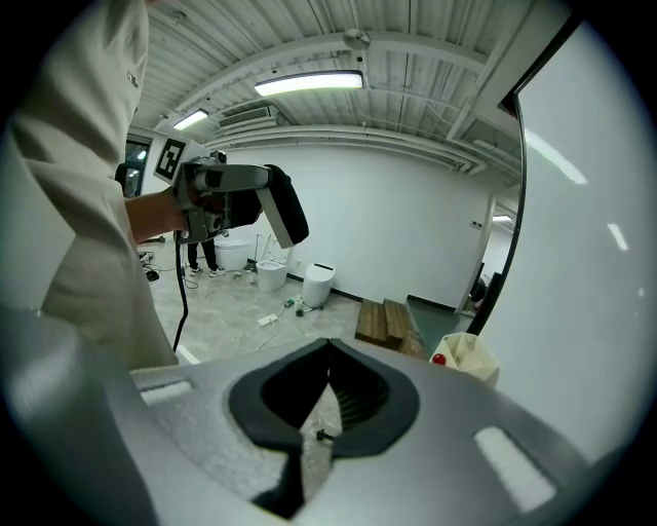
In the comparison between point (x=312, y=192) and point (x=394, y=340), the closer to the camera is point (x=394, y=340).
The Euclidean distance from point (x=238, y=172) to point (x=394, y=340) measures 188 centimetres.
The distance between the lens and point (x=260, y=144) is 253 centimetres.
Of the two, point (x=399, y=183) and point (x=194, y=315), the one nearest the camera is point (x=194, y=315).
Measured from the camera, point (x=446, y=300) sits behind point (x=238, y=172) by 205 centimetres.
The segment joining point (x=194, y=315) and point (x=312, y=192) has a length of 240 centimetres.
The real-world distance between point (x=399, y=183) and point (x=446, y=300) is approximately 204 centimetres.
